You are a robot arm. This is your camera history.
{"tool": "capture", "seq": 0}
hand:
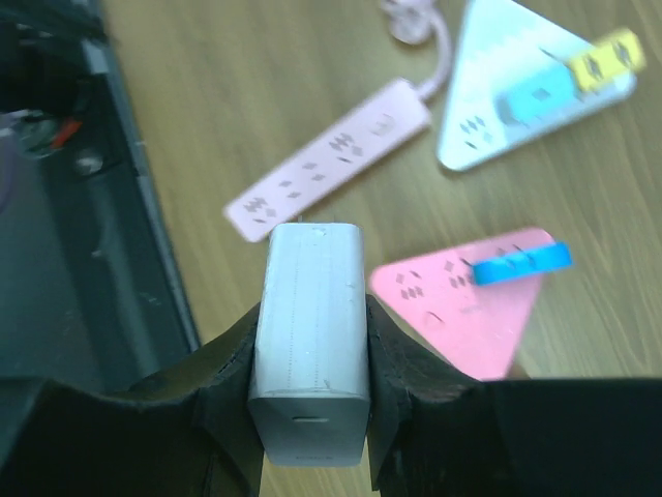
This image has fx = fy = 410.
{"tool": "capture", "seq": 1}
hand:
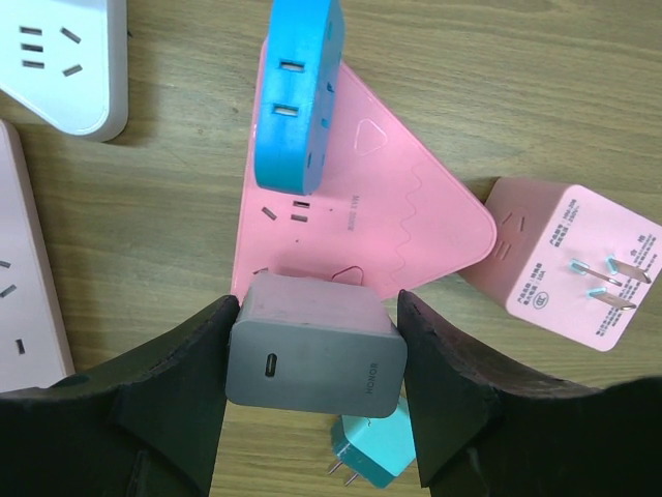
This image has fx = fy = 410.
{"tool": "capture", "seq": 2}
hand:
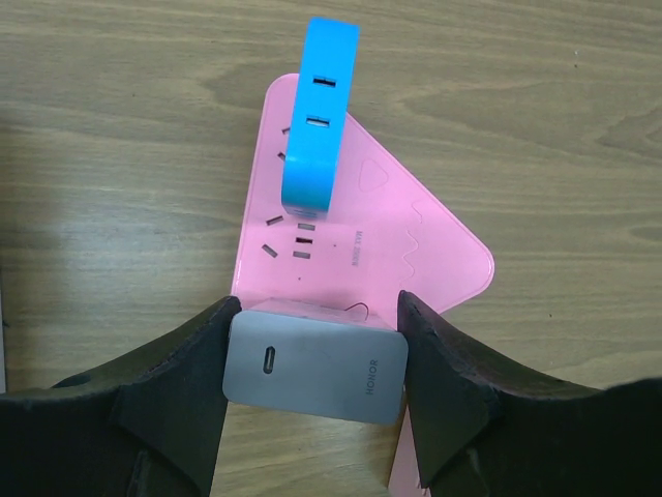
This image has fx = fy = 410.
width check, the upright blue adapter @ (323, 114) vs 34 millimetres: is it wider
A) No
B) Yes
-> A
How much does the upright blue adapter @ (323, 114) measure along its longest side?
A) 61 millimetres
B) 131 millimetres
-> A
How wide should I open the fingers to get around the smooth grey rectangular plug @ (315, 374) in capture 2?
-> 28 millimetres.
